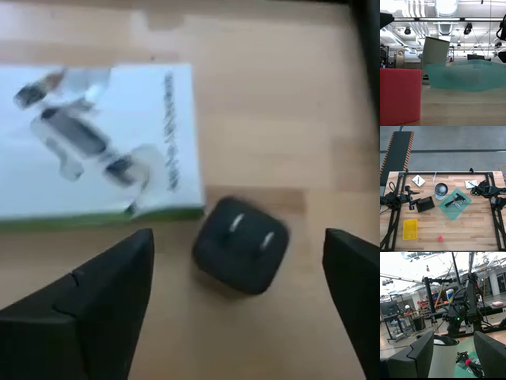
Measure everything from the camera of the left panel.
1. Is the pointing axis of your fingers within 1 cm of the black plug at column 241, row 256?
no
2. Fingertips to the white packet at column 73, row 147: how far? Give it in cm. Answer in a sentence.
The gap between the jaw tips and the white packet at column 73, row 147 is about 10.5 cm.
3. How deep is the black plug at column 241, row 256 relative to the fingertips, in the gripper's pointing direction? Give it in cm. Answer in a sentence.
The axial distance from the jaws to the black plug at column 241, row 256 is 3.2 cm.
